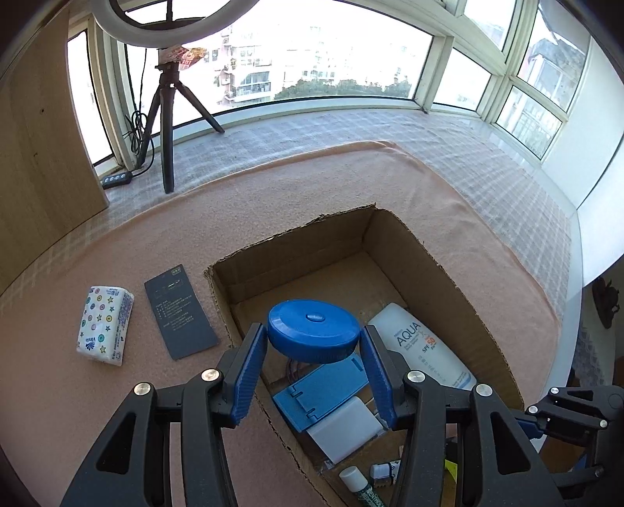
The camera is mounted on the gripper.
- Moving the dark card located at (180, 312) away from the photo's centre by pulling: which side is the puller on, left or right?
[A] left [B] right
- A
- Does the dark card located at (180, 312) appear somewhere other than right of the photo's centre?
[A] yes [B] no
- A
